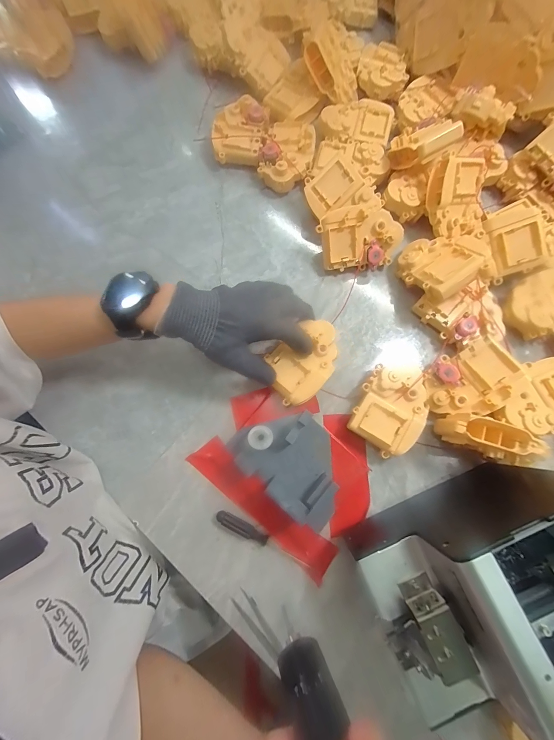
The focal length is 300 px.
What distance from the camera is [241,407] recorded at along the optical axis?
0.357 metres

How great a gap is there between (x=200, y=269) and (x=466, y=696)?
0.491m

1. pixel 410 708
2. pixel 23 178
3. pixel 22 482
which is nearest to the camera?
pixel 22 482

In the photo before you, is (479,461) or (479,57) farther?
(479,57)

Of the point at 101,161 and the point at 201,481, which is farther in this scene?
the point at 101,161

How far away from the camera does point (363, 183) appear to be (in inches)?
14.62

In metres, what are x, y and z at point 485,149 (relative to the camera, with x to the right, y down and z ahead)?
(0.280, -0.295, 0.398)

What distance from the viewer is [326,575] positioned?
12.49 inches

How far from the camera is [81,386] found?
368 millimetres

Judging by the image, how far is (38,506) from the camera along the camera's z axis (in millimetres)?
242

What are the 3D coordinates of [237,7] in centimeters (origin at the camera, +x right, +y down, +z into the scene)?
(-6.2, -56.5, 46.3)

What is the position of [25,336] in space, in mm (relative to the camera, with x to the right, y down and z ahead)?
(-252, -33, 297)

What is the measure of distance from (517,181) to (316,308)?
0.311m

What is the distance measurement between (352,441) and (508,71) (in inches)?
20.53

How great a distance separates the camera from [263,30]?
1.457ft

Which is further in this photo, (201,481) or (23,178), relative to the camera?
(23,178)

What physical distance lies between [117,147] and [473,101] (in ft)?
1.606

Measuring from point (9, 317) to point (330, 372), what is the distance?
1.074 feet

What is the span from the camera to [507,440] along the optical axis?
0.932ft

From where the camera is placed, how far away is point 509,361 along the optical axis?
30.7 cm

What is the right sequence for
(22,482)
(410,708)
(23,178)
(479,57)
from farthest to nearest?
(23,178) → (479,57) → (410,708) → (22,482)

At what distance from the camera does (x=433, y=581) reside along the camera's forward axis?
245 mm

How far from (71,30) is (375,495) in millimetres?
818
